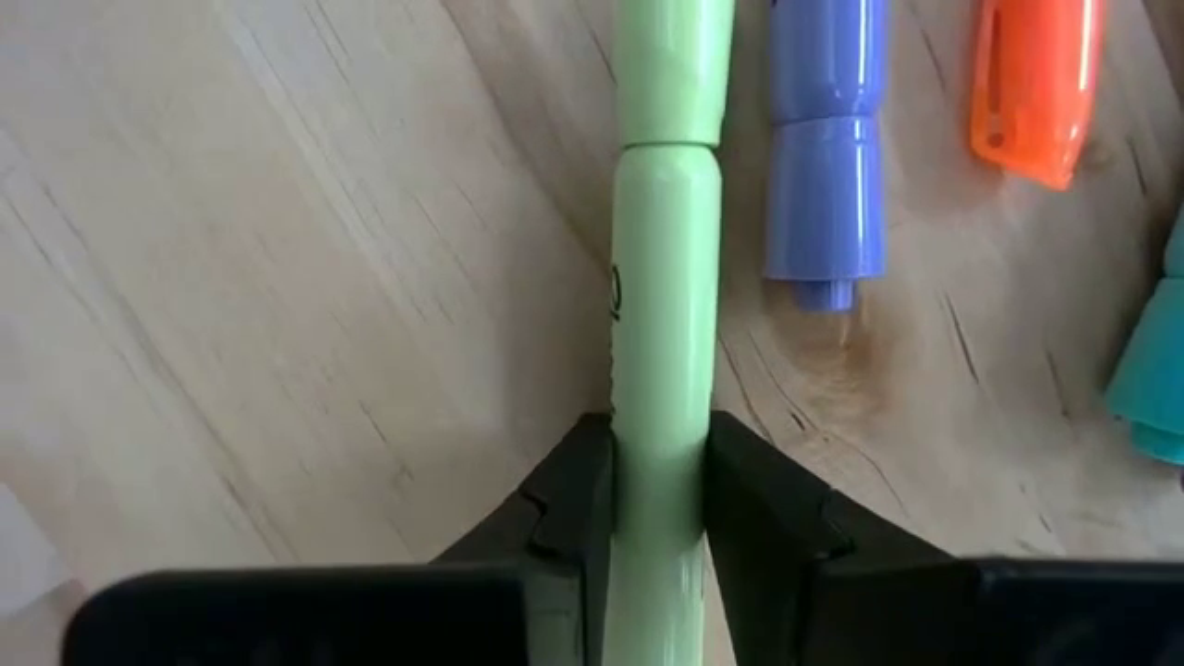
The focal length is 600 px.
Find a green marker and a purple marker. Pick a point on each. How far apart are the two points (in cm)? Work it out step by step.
Green marker: pixel (672, 30), depth ≈ 7.3 cm
Purple marker: pixel (827, 47), depth ≈ 7.1 cm
Offset in the image plane ≈ 1.9 cm
Depth offset = 7.3 − 7.1 = 0.2 cm
Straight-line distance = √(offset in the image plane² + depth offset²) = √(1.9² + 0.2²) = 1.9 cm
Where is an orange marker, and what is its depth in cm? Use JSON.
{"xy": [1038, 56], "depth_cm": 7.3}
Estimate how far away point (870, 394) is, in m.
0.08
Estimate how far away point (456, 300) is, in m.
0.08
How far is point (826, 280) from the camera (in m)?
0.07
